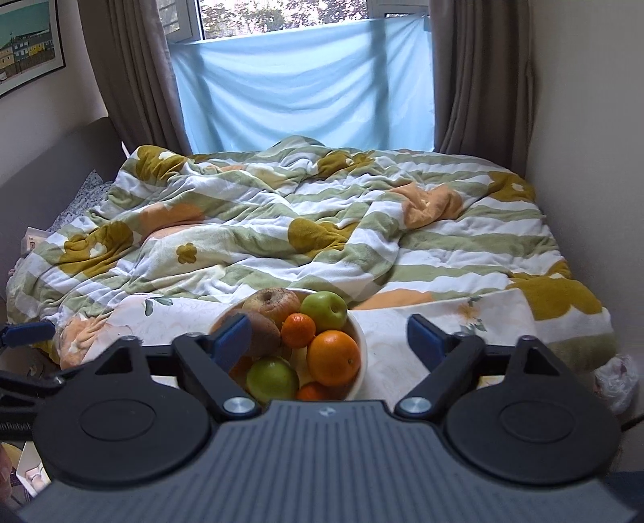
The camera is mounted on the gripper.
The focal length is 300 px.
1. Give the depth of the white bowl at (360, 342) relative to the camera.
313 millimetres.
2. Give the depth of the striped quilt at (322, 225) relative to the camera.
801 millimetres.
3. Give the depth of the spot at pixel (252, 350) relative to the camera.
278 millimetres.
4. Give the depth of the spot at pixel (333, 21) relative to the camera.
1099 millimetres.
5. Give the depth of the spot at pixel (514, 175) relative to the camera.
965 millimetres.
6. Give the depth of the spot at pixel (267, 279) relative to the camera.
705 millimetres.
